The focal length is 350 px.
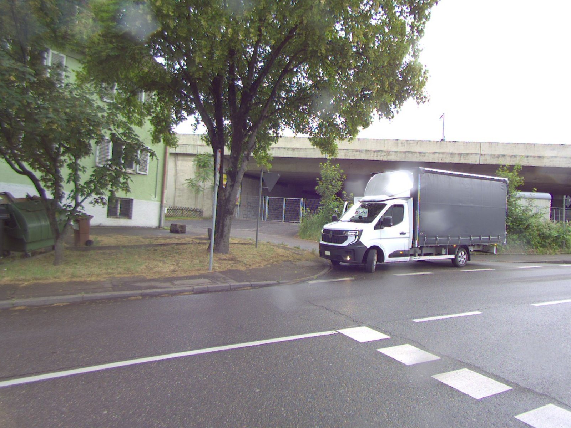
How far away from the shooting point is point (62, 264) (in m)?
8.74

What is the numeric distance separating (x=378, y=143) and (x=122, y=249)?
2383 cm

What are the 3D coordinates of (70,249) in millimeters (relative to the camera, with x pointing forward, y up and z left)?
(10111, -963, 6110)

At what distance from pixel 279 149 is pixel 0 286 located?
83.7ft

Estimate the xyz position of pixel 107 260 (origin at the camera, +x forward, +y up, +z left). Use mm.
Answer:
(9343, -1173, 4688)

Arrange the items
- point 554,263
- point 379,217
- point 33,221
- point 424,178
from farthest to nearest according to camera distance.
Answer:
point 554,263 > point 424,178 > point 379,217 > point 33,221

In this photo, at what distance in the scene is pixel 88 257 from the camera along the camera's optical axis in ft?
31.6

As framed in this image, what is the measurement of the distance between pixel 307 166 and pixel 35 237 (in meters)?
25.9

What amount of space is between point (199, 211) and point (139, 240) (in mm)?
20391

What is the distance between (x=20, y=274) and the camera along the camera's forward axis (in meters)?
7.76

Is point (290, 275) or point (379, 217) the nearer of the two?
point (290, 275)

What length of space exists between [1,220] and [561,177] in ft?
122

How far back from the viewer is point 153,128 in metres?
14.8

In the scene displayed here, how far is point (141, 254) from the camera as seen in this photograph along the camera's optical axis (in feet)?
34.4

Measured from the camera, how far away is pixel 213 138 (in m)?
11.9

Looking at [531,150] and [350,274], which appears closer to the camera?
[350,274]

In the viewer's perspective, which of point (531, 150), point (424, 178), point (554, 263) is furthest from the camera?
point (531, 150)

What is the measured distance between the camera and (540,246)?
694 inches

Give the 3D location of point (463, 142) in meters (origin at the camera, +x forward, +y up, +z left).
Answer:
(28.62, 5.64, -14.60)

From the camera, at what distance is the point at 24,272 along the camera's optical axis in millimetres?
7846

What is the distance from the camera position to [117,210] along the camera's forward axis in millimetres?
18887

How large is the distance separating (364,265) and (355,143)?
21018 millimetres

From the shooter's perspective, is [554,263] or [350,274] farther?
[554,263]
